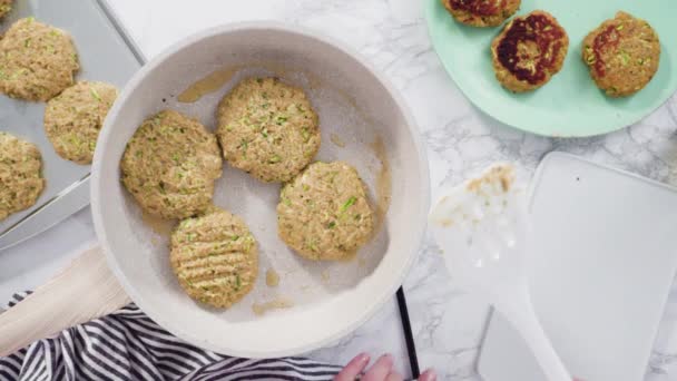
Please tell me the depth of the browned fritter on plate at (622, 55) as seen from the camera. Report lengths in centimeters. 82.0
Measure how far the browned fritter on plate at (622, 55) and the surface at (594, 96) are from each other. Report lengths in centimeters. 4.3
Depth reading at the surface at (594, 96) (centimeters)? 84.1
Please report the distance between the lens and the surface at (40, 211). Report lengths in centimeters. 81.7
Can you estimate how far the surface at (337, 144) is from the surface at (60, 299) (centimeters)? 26.0
